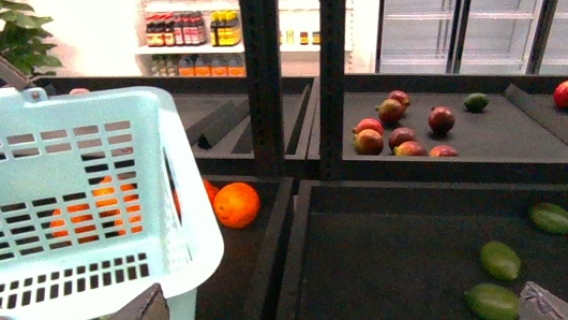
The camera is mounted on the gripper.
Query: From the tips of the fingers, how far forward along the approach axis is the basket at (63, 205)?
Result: 0.321 meters.
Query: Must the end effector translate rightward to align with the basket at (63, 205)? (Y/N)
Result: N.
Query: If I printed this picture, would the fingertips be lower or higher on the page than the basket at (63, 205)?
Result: Lower.
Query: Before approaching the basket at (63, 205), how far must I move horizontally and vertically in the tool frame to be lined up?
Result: Left: 0.266 meters, down: 0.169 meters.
